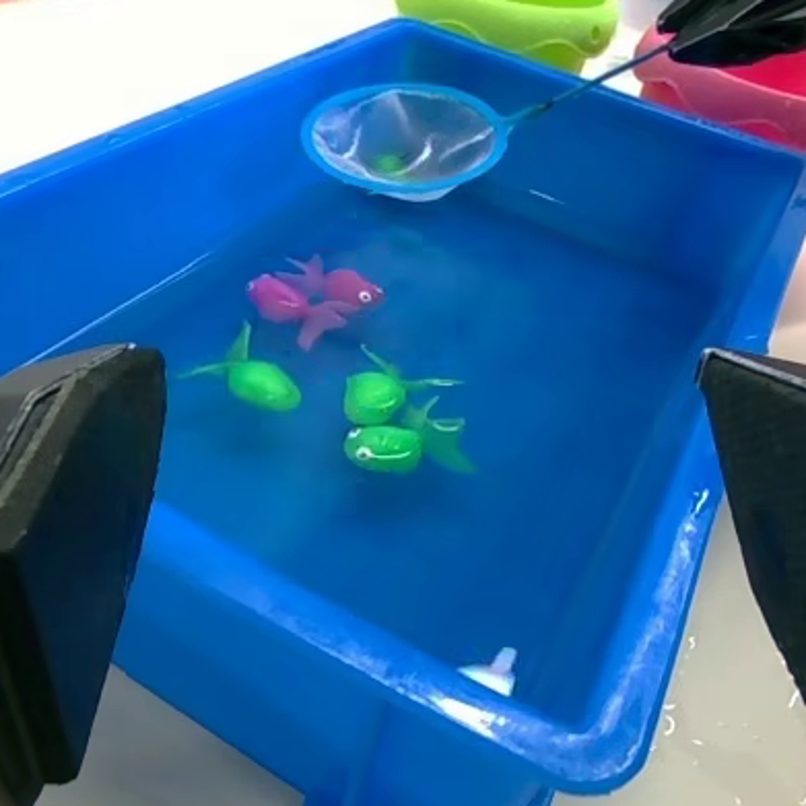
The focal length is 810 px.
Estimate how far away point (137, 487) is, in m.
0.09
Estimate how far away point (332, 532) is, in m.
0.22
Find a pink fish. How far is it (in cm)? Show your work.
Location: (277, 301)
Edge pixels: (251, 298), (331, 329)
Apparent span = √((331 − 251)² + (329 − 298)²) = 86 px
Real span ≈ 3.0 cm
Depth = focal length × real span ÷ apparent span = 810 × 3.0 ÷ 86 = 28.3 cm
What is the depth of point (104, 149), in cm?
22.5
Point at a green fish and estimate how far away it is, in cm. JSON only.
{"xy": [258, 384], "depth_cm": 24.0}
